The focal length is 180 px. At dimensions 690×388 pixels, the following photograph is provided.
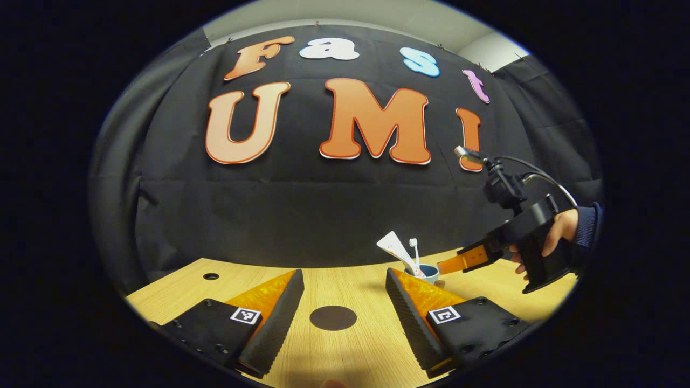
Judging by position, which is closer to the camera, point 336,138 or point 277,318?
point 277,318

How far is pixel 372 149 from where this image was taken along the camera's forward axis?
0.472 meters

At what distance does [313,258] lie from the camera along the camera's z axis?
1.679ft

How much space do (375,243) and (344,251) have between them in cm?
10.7

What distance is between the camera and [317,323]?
0.258 metres

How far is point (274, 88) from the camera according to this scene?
0.397 metres

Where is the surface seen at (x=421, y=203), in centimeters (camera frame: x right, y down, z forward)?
(26.1, 2.3, 54.1)

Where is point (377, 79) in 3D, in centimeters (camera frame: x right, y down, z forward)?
(11.0, -44.6, 43.9)

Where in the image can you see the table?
(356,350)

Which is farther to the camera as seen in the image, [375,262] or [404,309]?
[375,262]

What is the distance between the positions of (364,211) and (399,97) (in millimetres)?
441

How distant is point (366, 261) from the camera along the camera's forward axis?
550 millimetres

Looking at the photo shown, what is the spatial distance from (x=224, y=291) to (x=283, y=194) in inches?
14.28

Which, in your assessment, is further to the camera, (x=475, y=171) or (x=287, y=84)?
(x=475, y=171)

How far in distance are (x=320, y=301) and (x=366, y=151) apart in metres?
0.469

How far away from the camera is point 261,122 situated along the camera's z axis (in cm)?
41.1

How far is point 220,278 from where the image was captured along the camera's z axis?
0.364 metres

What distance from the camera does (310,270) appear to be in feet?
1.670

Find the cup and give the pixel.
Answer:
[429, 274]

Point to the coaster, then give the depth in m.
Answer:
(333, 318), 0.280 m
